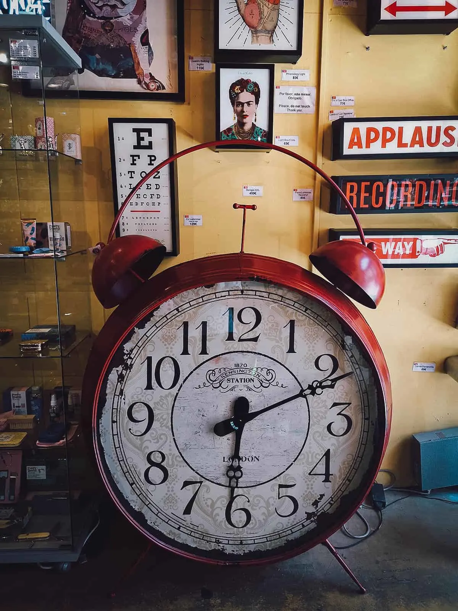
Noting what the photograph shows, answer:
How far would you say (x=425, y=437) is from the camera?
6.47 feet

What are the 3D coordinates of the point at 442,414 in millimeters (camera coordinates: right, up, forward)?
(965, -491, 2023)

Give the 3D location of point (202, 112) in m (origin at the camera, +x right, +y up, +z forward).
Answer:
(-0.10, 0.77, 1.78)

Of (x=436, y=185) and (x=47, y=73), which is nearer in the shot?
(x=47, y=73)

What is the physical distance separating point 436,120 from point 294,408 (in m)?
1.22

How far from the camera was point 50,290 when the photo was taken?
171cm

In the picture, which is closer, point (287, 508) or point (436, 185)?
point (287, 508)

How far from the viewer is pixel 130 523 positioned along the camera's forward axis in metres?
1.34

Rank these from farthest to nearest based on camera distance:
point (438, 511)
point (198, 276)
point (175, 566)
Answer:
point (438, 511), point (175, 566), point (198, 276)

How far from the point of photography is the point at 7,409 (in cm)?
175

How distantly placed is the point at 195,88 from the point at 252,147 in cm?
32

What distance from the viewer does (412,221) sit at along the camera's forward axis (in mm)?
1882

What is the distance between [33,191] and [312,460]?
139 cm

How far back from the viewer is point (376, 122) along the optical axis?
1.72 metres

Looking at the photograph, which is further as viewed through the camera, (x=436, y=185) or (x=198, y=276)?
(x=436, y=185)

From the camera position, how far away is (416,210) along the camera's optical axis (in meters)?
1.80

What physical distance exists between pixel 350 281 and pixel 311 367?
0.28 m

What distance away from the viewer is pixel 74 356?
5.62 feet

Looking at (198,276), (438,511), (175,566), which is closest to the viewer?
(198,276)

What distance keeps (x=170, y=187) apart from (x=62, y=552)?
4.48ft

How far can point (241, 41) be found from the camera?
1.65 meters

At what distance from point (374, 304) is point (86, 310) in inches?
45.4

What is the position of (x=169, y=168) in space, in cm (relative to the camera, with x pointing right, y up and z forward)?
(-23, 53, 175)
